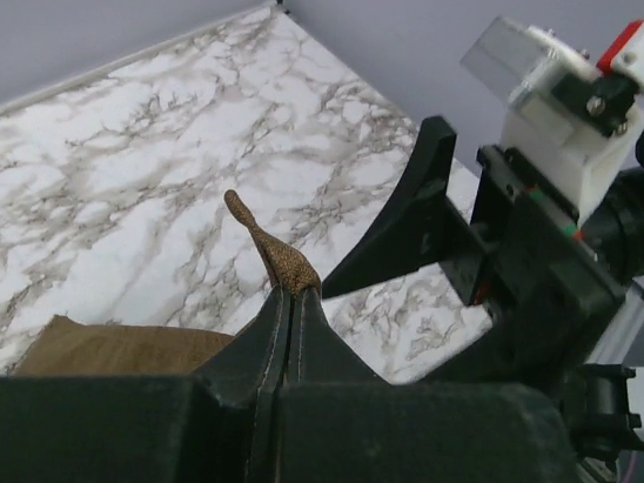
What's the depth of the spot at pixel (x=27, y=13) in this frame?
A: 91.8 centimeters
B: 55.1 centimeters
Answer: B
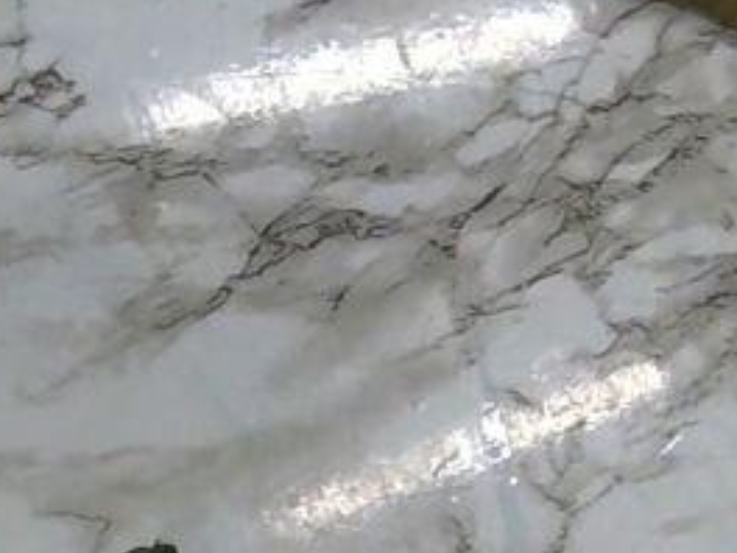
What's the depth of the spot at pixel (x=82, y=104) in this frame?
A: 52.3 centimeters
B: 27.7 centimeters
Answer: B
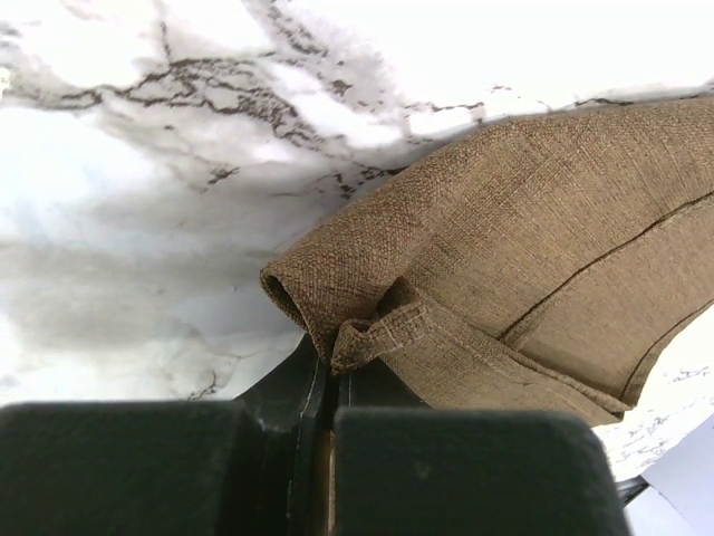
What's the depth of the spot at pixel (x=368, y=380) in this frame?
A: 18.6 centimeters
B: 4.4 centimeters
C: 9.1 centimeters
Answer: C
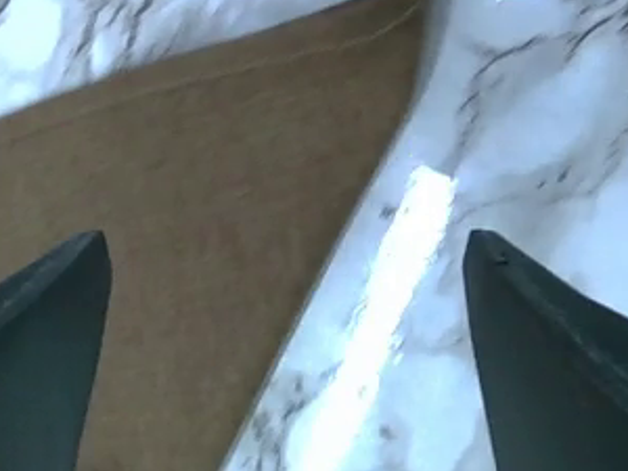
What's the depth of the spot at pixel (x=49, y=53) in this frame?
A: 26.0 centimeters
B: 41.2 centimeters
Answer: A
